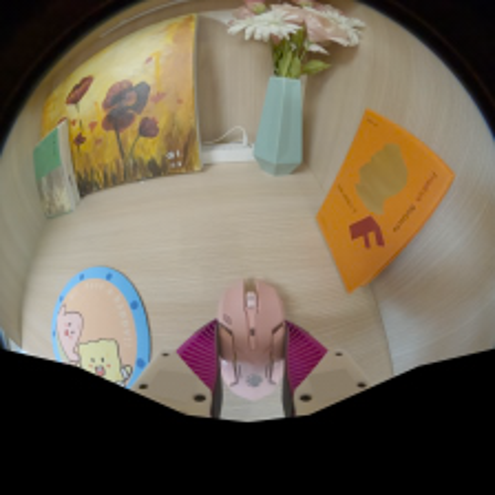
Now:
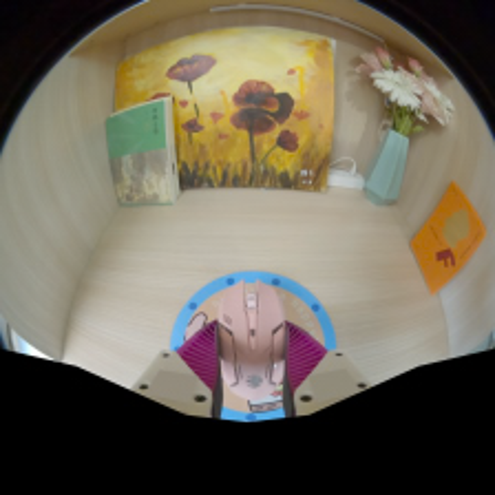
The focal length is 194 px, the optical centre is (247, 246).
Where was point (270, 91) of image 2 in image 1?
[129, 86]
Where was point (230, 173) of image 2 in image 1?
[109, 173]
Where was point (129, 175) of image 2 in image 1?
[46, 193]
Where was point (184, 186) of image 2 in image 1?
[82, 193]
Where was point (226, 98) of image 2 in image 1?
[98, 107]
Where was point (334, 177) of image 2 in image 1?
[218, 153]
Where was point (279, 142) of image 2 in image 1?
[141, 132]
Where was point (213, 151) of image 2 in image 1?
[94, 157]
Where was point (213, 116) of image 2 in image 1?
[90, 126]
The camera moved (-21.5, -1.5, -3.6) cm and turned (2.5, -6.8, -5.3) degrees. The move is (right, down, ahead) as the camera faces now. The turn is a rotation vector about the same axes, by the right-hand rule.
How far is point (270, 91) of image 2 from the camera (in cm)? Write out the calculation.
Match in image 1: (129, 86)
Lens distortion: too large to triangulate
Depth by eye ≈ 27.9 cm
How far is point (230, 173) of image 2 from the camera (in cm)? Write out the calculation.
Match in image 1: (109, 173)
Lens distortion: too large to triangulate
Depth by eye ≈ 39.9 cm
